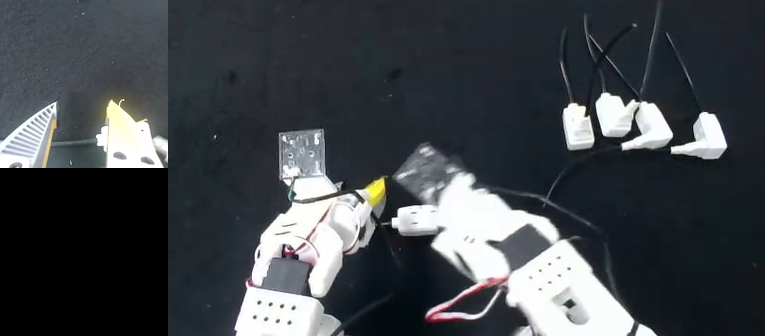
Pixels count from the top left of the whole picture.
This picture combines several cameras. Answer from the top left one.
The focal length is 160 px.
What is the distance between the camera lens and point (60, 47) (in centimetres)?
21.2

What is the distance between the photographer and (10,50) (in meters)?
0.193

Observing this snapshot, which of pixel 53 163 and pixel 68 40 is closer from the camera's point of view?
pixel 53 163

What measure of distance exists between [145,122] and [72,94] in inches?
3.73

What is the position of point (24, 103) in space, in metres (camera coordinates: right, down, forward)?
(-0.067, 0.022, 0.176)

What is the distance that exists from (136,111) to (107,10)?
16.0 centimetres

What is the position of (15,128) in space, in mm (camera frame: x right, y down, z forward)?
(-72, 47, 166)

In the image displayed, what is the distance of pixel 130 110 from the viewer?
0.204m

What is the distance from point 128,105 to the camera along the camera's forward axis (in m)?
0.205

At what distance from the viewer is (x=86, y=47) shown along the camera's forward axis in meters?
0.221

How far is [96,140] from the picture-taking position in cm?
18.1

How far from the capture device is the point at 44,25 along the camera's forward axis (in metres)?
0.217

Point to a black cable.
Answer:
(71, 142)

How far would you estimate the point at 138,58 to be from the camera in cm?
23.5

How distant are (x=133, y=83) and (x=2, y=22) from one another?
19.0 cm

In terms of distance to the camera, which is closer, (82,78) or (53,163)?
(53,163)

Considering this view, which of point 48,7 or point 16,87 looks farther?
point 48,7

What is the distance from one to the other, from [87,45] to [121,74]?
6.2 centimetres
